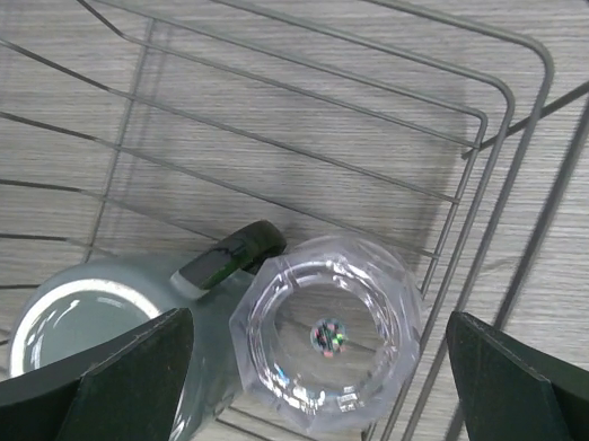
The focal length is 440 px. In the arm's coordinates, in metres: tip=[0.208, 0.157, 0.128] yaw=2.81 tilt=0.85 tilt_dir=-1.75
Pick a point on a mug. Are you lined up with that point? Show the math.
Mug: pixel (99, 299)
Where the gripper would land, going straight down: (321, 320)
Gap right in the picture: about -0.081 m
Gap up in the picture: about 0.006 m
Picture right, in the arm's axes = (cos(yaw), sin(yaw)) = (cos(2.81), sin(2.81)) = (-0.946, 0.326)
Picture up, in the arm's axes = (-sin(yaw), cos(yaw)) = (-0.326, -0.946)
Move = gap right * picture right + gap up * picture up = -0.081 * (-0.946, 0.326) + 0.006 * (-0.326, -0.946) = (0.075, -0.032) m
New position = tip + move = (0.208, 0.157) + (0.075, -0.032) = (0.283, 0.125) m
Length of the move = sqrt(0.075^2 + (-0.032)^2) = 0.082 m
Lined up (within 0.02 m)? 0.082 >= 0.02, so no
